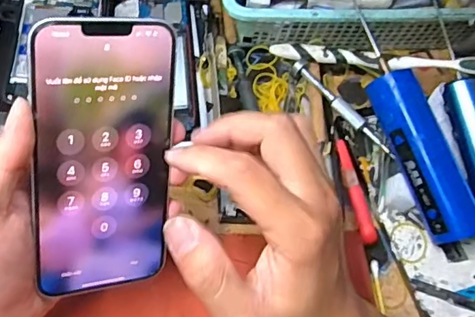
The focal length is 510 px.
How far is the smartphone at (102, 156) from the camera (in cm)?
28.0
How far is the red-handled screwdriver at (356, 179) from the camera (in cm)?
41.2
